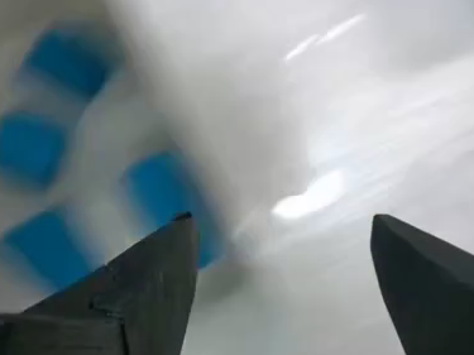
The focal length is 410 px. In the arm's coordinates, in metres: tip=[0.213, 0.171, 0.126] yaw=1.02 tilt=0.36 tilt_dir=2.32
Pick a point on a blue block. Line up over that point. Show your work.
Blue block: at (25, 150)
Spot straight below the gripper: (247, 190)
Offset right in the picture ≈ -0.122 m
Offset up in the picture ≈ 0.023 m
Picture right, in the arm's axes = (cos(yaw), sin(yaw)) = (cos(1.02), sin(1.02)) = (0.523, 0.852)
Picture up, in the arm's axes = (-sin(yaw), cos(yaw)) = (-0.852, 0.523)
Move = offset right · picture right + offset up · picture up = -0.122 · (0.523, 0.852) + 0.023 · (-0.852, 0.523) = (-0.083, -0.092) m
New position = tip + move = (0.213, 0.171) + (-0.083, -0.092) = (0.130, 0.079) m
Distance to move = √((-0.083)² + (-0.092)²) = 0.124 m
Already lined up (within 0.02 m)? 0.124 ≥ 0.02, so no
